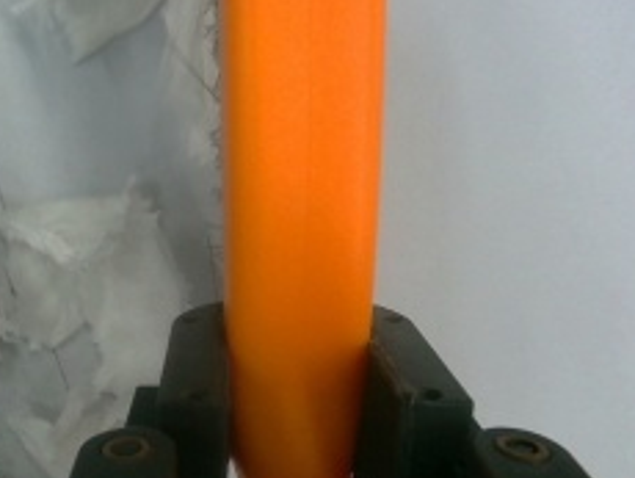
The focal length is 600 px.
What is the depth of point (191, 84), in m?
0.167
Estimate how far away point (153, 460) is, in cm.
7.0
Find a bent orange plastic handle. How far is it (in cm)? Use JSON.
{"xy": [302, 34], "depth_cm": 7.8}
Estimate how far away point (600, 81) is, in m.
0.194
